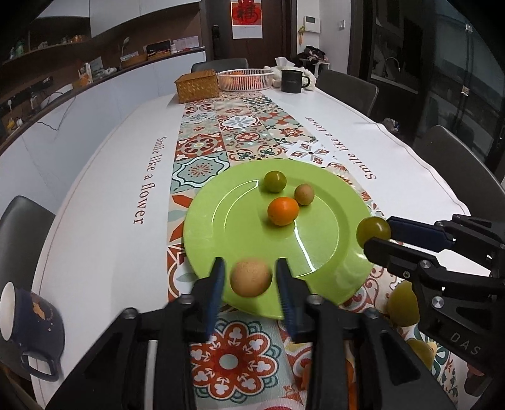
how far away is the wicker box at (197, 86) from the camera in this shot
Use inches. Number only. 22.7
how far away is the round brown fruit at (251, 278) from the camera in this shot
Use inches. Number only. 4.1
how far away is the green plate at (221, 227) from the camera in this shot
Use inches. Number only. 8.5
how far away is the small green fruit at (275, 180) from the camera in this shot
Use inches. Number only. 9.4
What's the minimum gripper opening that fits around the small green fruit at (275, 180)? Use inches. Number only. 1.2
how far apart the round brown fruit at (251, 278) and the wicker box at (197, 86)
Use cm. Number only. 71.5
